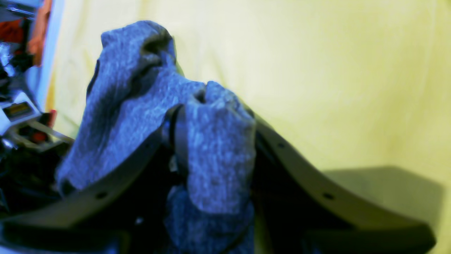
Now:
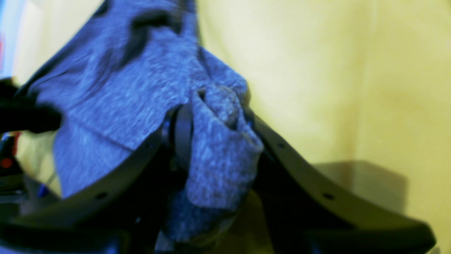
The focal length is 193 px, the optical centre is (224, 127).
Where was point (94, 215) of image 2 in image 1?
on the gripper
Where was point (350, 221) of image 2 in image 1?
on the gripper
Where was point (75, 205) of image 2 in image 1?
on the gripper
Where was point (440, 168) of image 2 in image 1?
out of view
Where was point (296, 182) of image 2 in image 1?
on the gripper
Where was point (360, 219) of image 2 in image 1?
on the gripper
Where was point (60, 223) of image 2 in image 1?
on the gripper
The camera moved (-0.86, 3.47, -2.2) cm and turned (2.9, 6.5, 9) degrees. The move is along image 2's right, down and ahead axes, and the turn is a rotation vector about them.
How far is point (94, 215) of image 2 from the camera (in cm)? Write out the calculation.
Same point in image 1: it moves with the camera, so can't triangulate
Estimated depth ≈ 5.0 cm
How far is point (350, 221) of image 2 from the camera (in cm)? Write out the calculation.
Same point in image 1: it moves with the camera, so can't triangulate
Estimated depth ≈ 4.8 cm
